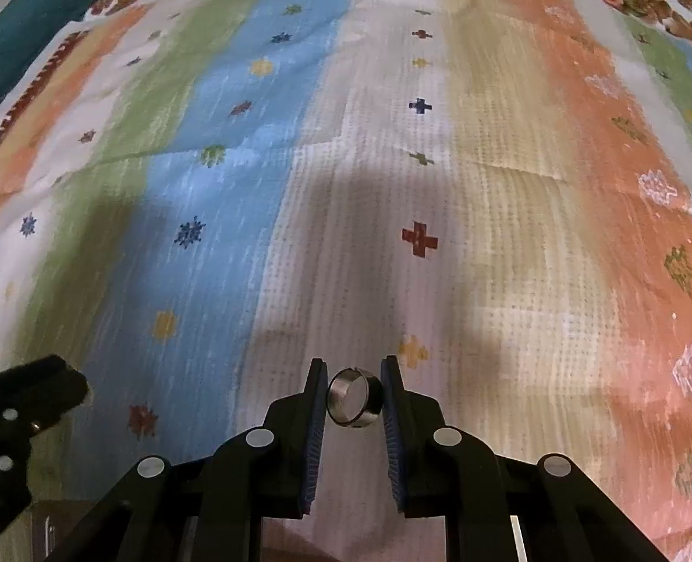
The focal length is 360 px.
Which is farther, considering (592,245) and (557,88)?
(557,88)

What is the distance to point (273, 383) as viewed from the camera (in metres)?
0.165

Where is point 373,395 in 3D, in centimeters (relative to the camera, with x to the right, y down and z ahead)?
(0.9, 3.7, 11.1)

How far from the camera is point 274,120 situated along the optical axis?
23.3 centimetres

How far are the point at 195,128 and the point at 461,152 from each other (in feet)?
0.646

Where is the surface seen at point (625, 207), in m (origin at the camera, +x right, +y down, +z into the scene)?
(0.184, -0.049, 0.181)

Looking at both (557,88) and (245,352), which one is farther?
(557,88)

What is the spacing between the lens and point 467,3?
0.966ft

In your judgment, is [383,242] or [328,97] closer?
[383,242]

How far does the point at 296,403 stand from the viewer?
0.310ft

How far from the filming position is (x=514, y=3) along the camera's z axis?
0.298 meters

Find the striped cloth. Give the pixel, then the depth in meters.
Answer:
(476, 195), 0.191 meters

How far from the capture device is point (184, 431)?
16.0 cm

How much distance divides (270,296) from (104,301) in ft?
0.389

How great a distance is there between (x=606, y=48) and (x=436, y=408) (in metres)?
0.448

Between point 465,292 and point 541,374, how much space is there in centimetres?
5.7

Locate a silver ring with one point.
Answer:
(354, 397)

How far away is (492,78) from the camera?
9.27 inches

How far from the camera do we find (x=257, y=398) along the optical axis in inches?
6.42
